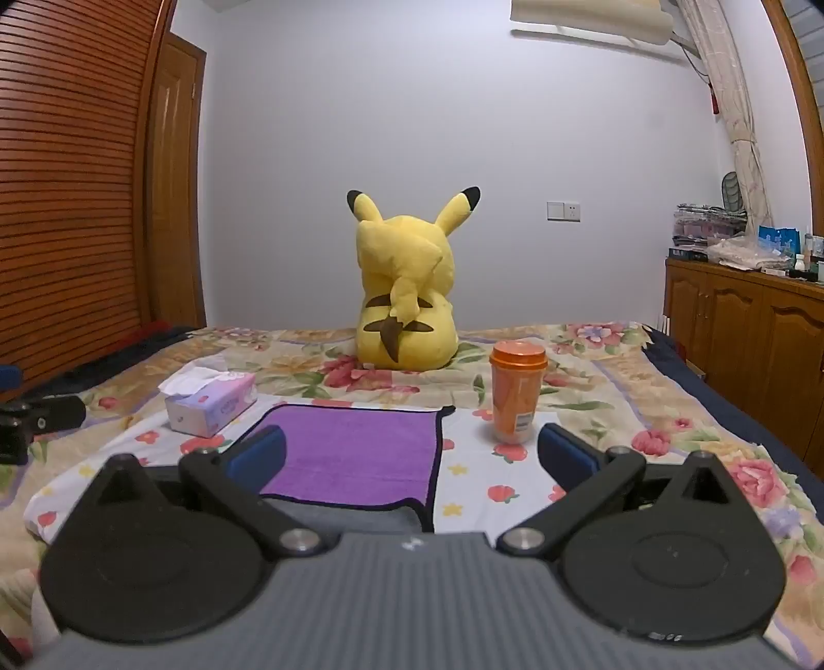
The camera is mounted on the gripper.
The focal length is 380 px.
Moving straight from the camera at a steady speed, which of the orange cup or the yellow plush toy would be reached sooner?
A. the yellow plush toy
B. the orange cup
B
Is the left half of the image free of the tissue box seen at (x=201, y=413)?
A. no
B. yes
A
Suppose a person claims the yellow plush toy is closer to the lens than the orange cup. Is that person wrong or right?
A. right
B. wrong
B
